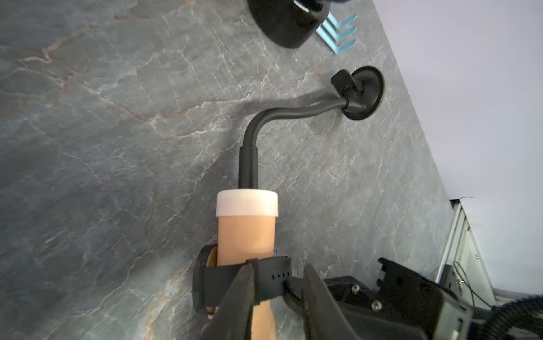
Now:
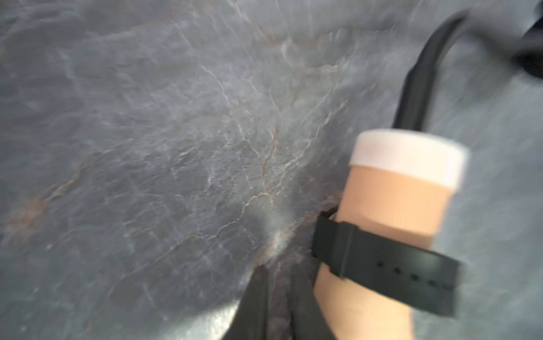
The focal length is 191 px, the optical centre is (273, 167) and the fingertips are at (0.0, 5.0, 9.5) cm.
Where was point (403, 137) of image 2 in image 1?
[242, 193]
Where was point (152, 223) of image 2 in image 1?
[16, 320]
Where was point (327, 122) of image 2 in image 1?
[203, 176]
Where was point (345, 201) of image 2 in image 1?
[220, 241]
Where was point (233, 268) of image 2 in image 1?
[123, 331]
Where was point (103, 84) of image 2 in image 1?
out of view
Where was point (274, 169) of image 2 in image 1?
[156, 227]
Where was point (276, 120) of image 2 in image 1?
[154, 185]
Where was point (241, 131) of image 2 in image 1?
[117, 202]
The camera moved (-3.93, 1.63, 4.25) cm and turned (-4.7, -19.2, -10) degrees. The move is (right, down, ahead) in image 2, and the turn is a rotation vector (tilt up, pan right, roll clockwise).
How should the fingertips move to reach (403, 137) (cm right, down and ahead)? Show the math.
In image 1: (242, 193)
Lens distortion: small
Corrected for the turn = (242, 193) rotated by (4.7, 19.2, 10) degrees = (304, 177)
Disparity in x = 304 − 403 = -99 px
Pixels from centre = 304 − 273 = 31 px
Depth = (focal length × move right − pixels from centre × move ahead) / disparity = (191 × (-3.93) − 31 × 4.25) / (-99) = (-750.63 − 131.75) / (-99) = -882.38 / (-99) = 8.9 cm
Right of the camera = (x − centre x) × depth / focal length = (403 − 273) × 8.9 / 191 = 6.1 cm
Down from the camera = (y − centre y) × depth / focal length = (137 − 167) × 8.9 / 191 = -1.4 cm
Offset = (right, down, depth) − fingertips = (6.1, -1.4, 8.9) − (0.0, 5.0, 9.5) = (6.1, -6.4, -0.6) cm
Between the fingers? no
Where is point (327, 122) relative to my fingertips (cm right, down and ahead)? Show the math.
In image 1: (203, 176)
Lens distortion: small
Corrected for the turn = (203, 176) rotated by (4.7, 19.2, 10) degrees = (270, 154)
Disparity in x = 270 − 327 = -57 px
Pixels from centre = 270 − 273 = -3 px
Depth = (focal length × move right − pixels from centre × move ahead) / disparity = (191 × (-3.93) − (-3) × 4.25) / (-57) = (-750.63 − (-12.75)) / (-57) = -737.88 / (-57) = 12.9 cm
Right of the camera = (x − centre x) × depth / focal length = (327 − 273) × 12.9 / 191 = 3.6 cm
Down from the camera = (y − centre y) × depth / focal length = (122 − 167) × 12.9 / 191 = -3.0 cm
Offset = (right, down, depth) − fingertips = (3.6, -3.0, 12.9) − (0.0, 5.0, 9.5) = (3.6, -8.0, 3.4) cm
Between the fingers? no
